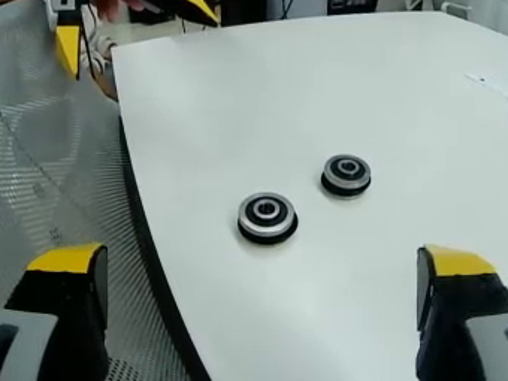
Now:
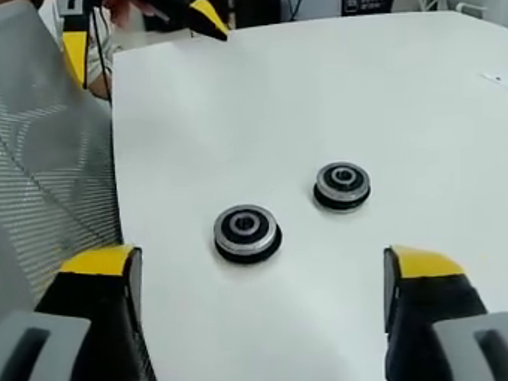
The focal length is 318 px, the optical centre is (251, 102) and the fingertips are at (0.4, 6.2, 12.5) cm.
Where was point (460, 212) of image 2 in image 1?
[452, 202]
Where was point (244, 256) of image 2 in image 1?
[266, 237]
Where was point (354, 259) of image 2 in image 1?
[363, 241]
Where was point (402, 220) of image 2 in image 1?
[405, 210]
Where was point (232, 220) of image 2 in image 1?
[255, 205]
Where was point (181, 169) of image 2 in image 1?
[197, 159]
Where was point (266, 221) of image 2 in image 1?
[285, 207]
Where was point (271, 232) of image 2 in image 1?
[289, 216]
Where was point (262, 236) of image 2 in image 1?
[281, 220]
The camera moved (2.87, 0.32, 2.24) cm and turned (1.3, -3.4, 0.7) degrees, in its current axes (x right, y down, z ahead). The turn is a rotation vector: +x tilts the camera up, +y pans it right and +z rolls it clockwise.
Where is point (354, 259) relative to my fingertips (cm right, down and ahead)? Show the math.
Match in image 1: (363, 241)
Lens distortion: large, but it mostly cancels out here
With the camera's turn undone = (363, 241) rotated by (-1.3, 3.4, -0.7) degrees = (388, 252)
Shift in x = 388 - 354 = 34 px
Pixels from centre = 388 - 251 = 137 px
Depth = (focal length · move right - pixels from centre · move ahead) / shift = (318 · 2.87 - 137 · 2.24) / 34 = (912.66 - 306.88) / 34 = 605.78 / 34 = 17.8 cm
Right of the camera ≈ 6.6 cm
Down from the camera ≈ 10.0 cm
Offset = (right, down, depth) - fingertips = (6.6, 10.0, 17.8) - (0.4, 6.2, 12.5) = (6.2, 3.8, 5.3) cm
Would the fingertips close on that exact spot? no
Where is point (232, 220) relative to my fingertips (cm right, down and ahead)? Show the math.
Match in image 1: (255, 205)
Lens distortion: small
With the camera's turn undone = (255, 205) rotated by (-1.3, 3.4, -0.7) degrees = (275, 213)
Shift in x = 275 - 232 = 43 px
Pixels from centre = 275 - 251 = 24 px
Depth = (focal length · move right - pixels from centre · move ahead) / shift = (318 · 2.87 - 24 · 2.24) / 43 = (912.66 - 53.76) / 43 = 858.9 / 43 = 20.0 cm
Right of the camera ≈ -1.3 cm
Down from the camera ≈ 7.8 cm
Offset = (right, down, depth) - fingertips = (-1.3, 7.8, 20.0) - (0.4, 6.2, 12.5) = (-1.7, 1.6, 7.5) cm
Would the fingertips close on that exact spot? no
